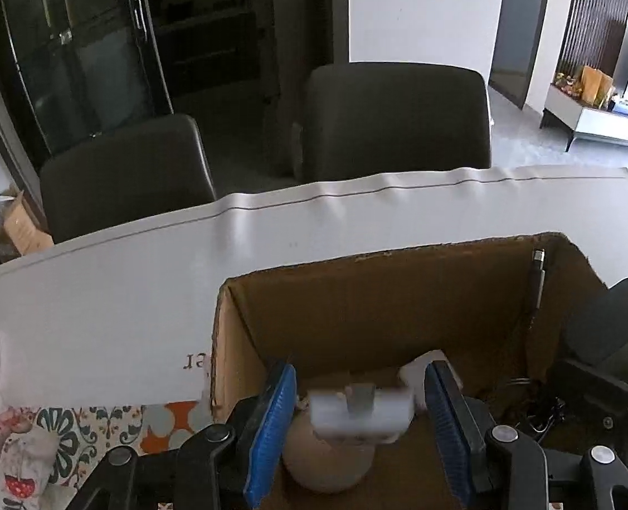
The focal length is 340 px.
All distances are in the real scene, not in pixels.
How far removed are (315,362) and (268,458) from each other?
0.190 meters

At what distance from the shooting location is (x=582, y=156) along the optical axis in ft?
6.140

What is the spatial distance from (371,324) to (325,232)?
217mm

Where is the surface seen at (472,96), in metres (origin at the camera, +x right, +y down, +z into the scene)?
(0.309, -0.332, 0.589)

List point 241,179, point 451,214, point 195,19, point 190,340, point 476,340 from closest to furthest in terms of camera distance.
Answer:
point 476,340 → point 190,340 → point 451,214 → point 241,179 → point 195,19

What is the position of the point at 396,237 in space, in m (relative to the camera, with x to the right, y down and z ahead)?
(0.102, -0.023, 0.419)

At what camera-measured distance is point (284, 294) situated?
0.203m

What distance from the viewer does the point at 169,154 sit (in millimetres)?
501

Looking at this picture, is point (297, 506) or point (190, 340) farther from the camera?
point (190, 340)

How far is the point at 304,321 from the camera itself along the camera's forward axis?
224mm

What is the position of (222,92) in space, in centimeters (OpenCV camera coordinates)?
(-86.1, -146.8, 279.3)

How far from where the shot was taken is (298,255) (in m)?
0.415

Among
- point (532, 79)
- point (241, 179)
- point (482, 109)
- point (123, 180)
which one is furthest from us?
point (532, 79)

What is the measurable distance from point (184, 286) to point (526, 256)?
36.3 cm

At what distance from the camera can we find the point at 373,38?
1.058 metres

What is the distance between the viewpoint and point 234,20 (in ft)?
7.834

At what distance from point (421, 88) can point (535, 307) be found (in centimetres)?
51.7

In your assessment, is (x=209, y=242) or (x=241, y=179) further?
(x=241, y=179)

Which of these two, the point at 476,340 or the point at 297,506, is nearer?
the point at 297,506

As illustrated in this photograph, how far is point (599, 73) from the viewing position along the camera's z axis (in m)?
1.477

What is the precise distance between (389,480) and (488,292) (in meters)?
0.168

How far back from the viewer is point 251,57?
2655 mm

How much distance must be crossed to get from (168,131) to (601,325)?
0.570 metres
